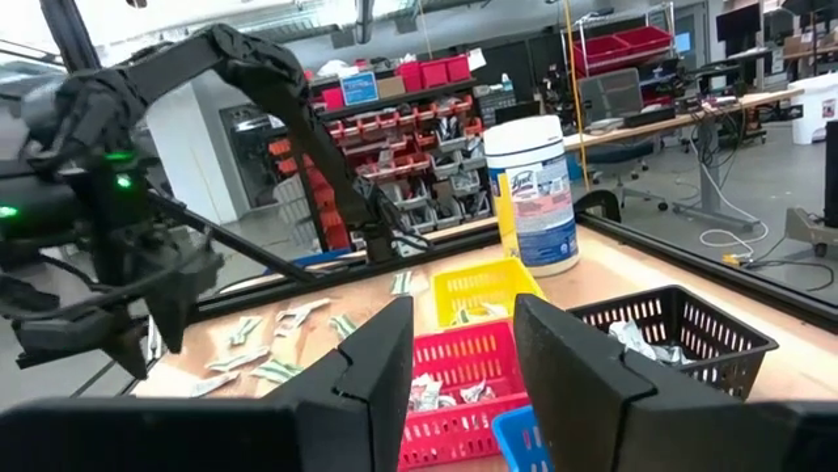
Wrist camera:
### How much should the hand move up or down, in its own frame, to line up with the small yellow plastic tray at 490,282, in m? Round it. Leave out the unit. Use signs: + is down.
0.18

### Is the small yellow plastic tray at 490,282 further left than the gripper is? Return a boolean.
false

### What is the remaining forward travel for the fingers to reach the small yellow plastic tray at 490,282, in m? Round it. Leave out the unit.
0.38

